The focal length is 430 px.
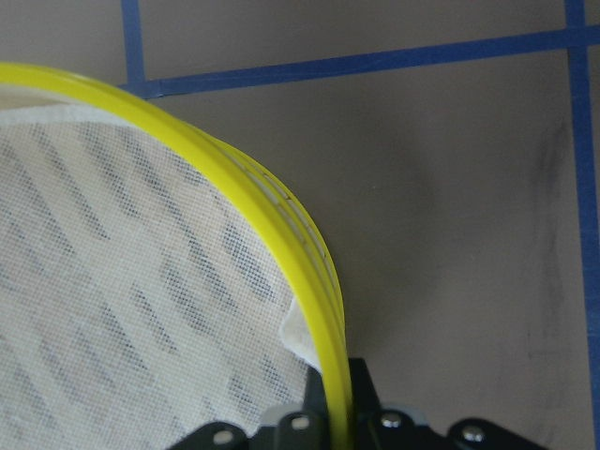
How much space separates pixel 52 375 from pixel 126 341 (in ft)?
0.108

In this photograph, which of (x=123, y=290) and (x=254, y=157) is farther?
(x=254, y=157)

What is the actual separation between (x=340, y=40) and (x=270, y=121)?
0.058 m

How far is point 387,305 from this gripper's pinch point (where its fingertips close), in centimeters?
9.1

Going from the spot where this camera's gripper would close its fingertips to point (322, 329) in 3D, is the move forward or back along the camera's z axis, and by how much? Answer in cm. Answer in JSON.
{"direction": "back", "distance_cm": 4.3}

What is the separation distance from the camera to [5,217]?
6.11 inches

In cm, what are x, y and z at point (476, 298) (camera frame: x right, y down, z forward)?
(9.4, 4.2, 23.9)

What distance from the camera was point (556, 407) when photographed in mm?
239

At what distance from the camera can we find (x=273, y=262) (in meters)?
0.148

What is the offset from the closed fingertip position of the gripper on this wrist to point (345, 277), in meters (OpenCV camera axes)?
(0.011, -0.029, 0.083)

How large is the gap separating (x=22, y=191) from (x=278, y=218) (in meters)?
0.101

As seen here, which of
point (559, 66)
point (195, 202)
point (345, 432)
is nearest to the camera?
point (345, 432)

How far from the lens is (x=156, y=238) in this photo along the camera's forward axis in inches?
6.09

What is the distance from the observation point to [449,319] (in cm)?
24.0

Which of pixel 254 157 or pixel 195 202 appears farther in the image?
pixel 254 157

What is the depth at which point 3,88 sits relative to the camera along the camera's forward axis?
128 millimetres

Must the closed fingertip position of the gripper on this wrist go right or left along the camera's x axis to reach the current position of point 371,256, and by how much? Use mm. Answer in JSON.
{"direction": "right", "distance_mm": 26}

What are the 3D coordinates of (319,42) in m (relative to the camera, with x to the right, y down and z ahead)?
(0.007, -0.098, 0.237)

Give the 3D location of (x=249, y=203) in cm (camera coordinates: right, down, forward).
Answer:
(-1.5, -0.5, 11.4)

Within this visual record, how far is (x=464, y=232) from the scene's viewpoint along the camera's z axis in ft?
0.779

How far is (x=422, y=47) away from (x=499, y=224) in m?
0.105

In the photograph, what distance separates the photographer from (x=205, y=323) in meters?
0.157

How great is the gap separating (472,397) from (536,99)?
167mm

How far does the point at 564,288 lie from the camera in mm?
235

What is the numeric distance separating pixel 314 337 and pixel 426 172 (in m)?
0.148

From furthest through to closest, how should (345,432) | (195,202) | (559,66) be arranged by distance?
1. (559,66)
2. (195,202)
3. (345,432)

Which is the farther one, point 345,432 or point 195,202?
point 195,202
